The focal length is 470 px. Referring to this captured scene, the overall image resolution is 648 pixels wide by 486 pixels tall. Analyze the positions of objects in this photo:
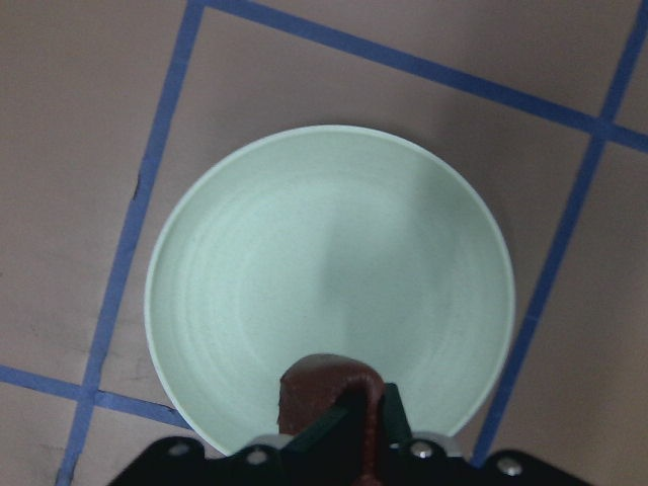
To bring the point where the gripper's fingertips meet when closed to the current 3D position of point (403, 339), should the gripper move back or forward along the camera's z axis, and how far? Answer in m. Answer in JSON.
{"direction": "forward", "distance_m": 0.120}

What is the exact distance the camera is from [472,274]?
27.0cm

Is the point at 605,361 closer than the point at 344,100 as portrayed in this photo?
No

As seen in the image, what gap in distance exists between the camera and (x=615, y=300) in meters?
0.285

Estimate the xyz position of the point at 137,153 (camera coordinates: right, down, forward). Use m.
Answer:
(-0.109, -0.051, 0.267)

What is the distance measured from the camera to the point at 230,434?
0.266m

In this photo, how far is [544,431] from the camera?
293mm

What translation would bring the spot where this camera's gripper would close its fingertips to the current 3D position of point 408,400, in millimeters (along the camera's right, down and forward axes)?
(36, 37, 122)

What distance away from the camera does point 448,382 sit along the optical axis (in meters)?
0.276

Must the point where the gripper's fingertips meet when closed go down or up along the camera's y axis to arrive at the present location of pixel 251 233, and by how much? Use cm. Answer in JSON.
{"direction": "up", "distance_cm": 6.4}

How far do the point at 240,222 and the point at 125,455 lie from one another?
0.161 meters

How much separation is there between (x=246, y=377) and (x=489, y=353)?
0.141m

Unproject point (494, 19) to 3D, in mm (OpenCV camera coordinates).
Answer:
(94, -126, 264)

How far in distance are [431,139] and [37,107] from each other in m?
0.224

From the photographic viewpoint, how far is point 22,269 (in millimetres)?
272

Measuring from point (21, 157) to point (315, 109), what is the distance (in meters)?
0.169

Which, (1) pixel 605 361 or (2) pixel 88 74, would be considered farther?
(1) pixel 605 361

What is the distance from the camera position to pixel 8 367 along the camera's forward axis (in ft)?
0.912

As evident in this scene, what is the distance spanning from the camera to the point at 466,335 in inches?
10.83

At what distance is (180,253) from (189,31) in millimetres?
123

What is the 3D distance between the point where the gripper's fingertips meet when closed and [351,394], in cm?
1.7

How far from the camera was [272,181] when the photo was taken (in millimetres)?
264

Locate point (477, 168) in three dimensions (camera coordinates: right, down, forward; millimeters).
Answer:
(87, -43, 273)

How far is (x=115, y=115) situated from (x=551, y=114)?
24.9cm
